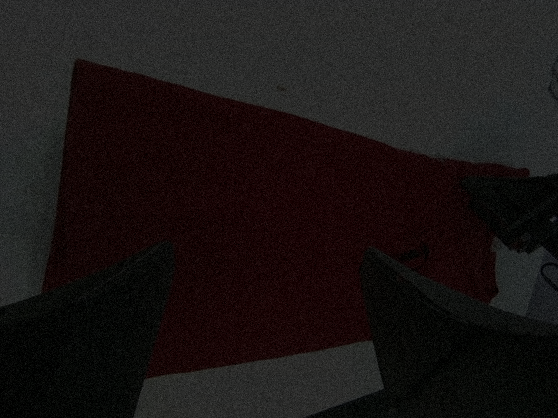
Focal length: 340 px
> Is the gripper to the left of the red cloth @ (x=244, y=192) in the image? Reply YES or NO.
NO.
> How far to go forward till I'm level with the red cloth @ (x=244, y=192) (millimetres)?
I'd say 110 mm.
